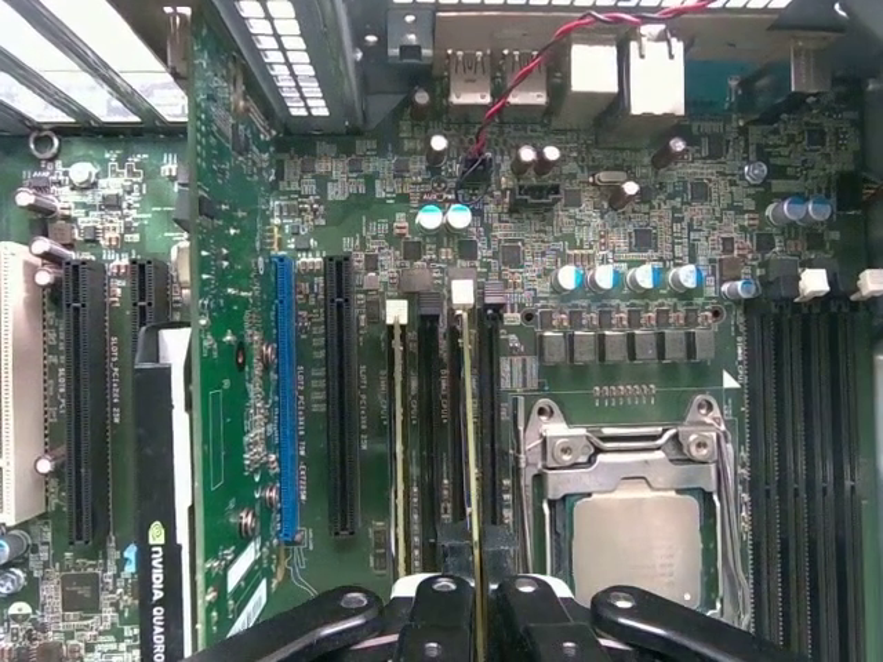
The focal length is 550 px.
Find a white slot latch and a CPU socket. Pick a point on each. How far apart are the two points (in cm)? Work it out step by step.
White slot latch: at (462, 290), depth ≈ 16.6 cm
CPU socket: at (635, 512), depth ≈ 18.0 cm
Gap across the image ≈ 9.2 cm
Depth gap = 18.0 − 16.6 = 1.4 cm
Total distance = √(gap across the image² + depth gap²) = √(9.2² + 1.4²) = 9.3 cm
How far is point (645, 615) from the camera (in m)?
0.097
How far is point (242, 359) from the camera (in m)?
0.135
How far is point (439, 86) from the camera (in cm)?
17.6
